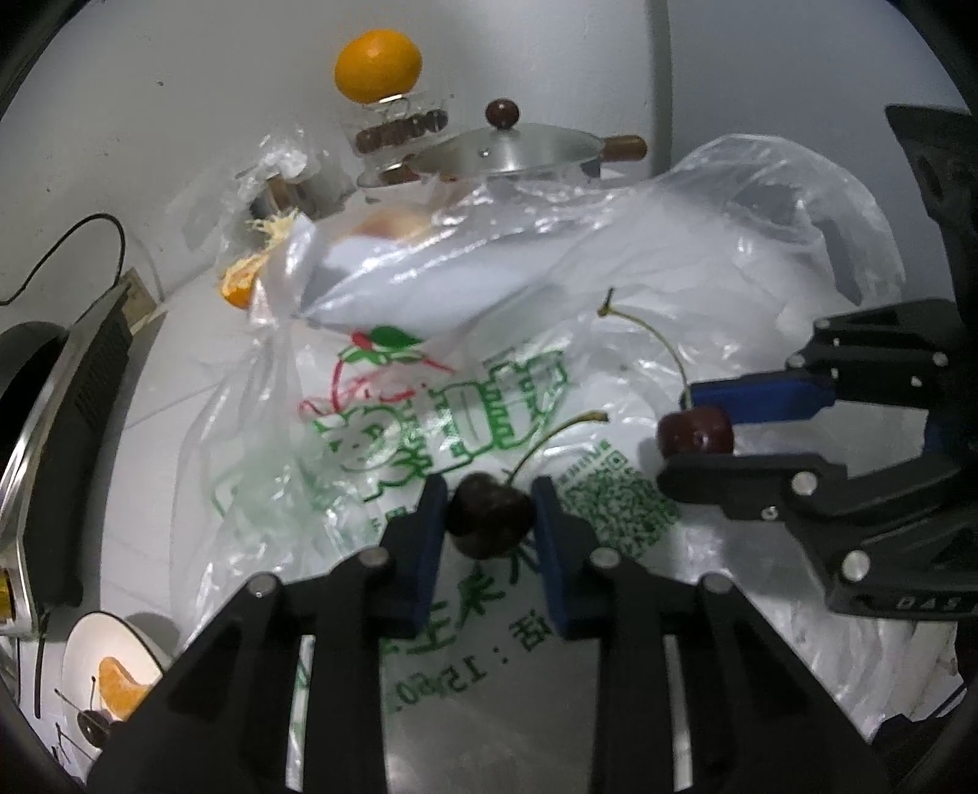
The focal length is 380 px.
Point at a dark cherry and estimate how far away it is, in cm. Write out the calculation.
Position in the image: (489, 515)
Edges: (450, 501), (523, 539)
Size in the image = √((523 − 450)² + (539 − 501)²) = 82 px
Real size ≈ 2.5 cm
Distance from the camera = focal length × real size / size in the image = 380 × 2.5 / 82 = 11.6 cm
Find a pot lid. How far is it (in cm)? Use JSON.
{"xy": [507, 150], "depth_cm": 26.5}
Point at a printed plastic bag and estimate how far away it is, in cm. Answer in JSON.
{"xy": [439, 416], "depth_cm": 17.2}
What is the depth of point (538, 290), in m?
0.144
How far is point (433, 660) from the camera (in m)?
0.110
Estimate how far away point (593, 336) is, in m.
0.162
